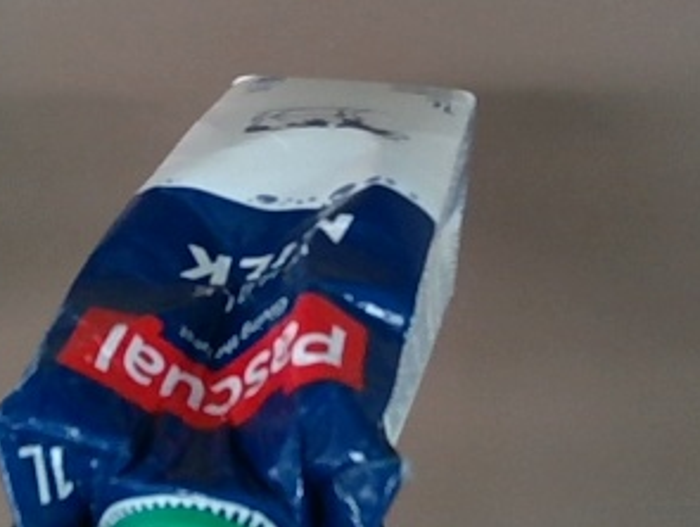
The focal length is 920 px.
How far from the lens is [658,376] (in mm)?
534

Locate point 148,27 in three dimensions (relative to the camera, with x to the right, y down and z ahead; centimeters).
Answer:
(-10.2, -11.9, 45.0)

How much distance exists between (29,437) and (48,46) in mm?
373

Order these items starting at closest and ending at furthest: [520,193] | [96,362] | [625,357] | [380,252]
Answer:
1. [96,362]
2. [380,252]
3. [520,193]
4. [625,357]

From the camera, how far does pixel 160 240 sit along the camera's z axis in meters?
0.17

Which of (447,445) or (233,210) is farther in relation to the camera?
(447,445)

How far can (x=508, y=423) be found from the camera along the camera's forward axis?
1.780 ft

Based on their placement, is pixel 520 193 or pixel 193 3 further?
pixel 520 193

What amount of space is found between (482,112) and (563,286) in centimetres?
10.8

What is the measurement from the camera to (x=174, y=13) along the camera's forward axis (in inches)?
17.65

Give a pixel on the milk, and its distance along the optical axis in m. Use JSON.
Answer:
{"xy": [247, 307], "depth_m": 0.152}

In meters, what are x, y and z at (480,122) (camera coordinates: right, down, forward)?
(0.066, -0.073, 0.476)

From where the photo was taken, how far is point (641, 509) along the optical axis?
1.861 ft

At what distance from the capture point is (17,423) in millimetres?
122

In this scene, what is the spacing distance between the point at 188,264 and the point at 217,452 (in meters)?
0.05

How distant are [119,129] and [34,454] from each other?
36.8 cm

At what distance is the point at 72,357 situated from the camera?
5.24 inches

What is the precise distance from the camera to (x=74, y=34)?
0.45 m
